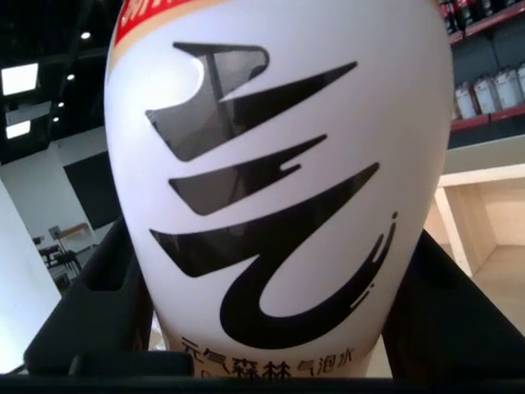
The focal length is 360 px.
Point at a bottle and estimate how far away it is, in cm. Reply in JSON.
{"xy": [280, 186], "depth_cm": 5.8}
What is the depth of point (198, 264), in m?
0.067
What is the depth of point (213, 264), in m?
0.066
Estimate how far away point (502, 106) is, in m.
1.786
